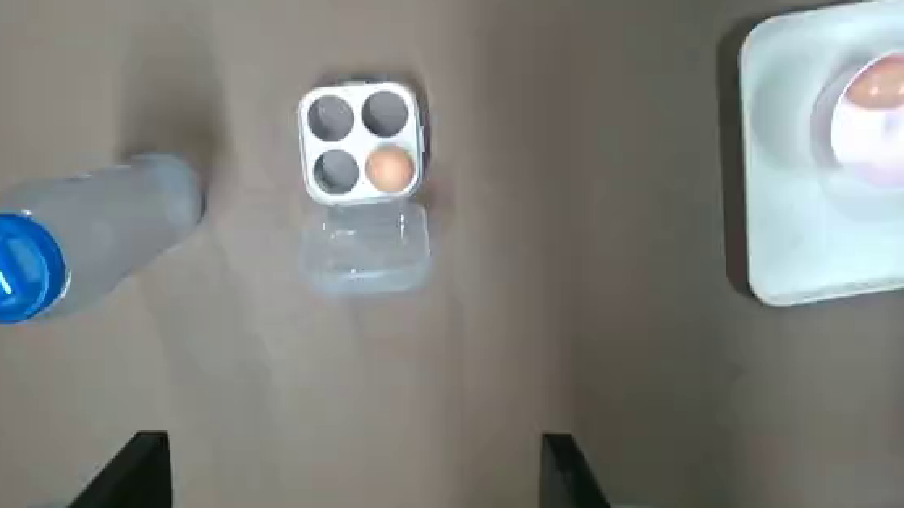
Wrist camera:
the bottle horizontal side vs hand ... left
